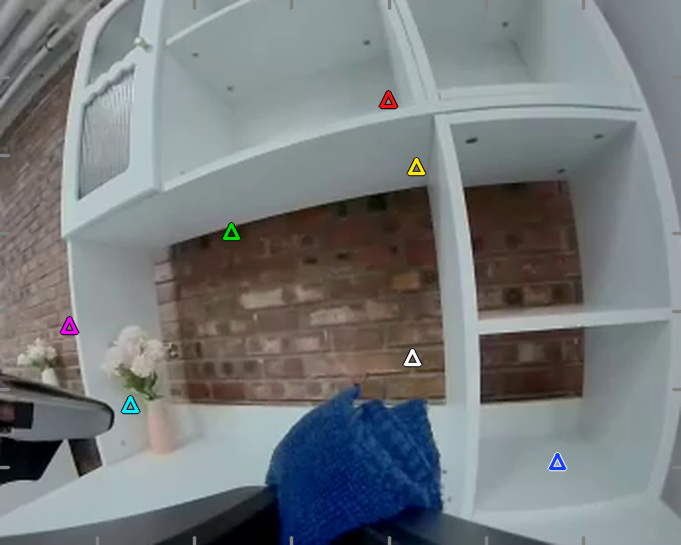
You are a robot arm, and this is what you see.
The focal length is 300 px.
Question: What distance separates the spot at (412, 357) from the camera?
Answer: Around 0.627 metres.

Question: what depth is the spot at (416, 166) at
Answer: Around 0.498 metres.

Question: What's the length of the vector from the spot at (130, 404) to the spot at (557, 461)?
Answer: Around 0.865 metres.

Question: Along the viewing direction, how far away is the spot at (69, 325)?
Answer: Around 0.910 metres.

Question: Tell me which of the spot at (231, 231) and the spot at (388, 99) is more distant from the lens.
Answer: The spot at (231, 231).

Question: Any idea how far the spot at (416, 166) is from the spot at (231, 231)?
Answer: Around 0.483 metres.

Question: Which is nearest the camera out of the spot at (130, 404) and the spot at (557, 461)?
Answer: The spot at (557, 461).

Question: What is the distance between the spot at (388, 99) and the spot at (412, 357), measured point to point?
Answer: Around 0.541 metres.

